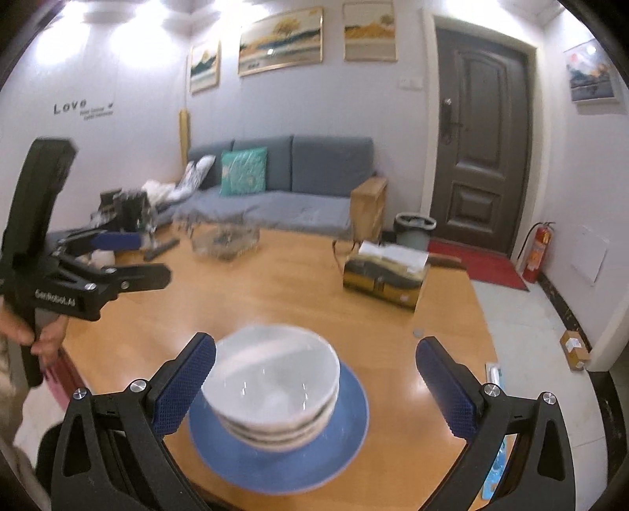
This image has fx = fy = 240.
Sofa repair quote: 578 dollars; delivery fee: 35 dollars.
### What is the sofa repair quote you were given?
578 dollars

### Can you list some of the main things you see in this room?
Bowls, plate, table, sofa, door, pictures

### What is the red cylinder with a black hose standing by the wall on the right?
It is a fire extinguisher.

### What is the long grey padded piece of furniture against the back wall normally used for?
Sitting and relaxing

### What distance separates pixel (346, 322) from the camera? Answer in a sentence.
The distance between the camera and pixel (346, 322) comes out to 40.7 cm.

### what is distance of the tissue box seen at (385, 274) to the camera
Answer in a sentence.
The tissue box seen at (385, 274) appears at a camera distance of 42.4 cm.

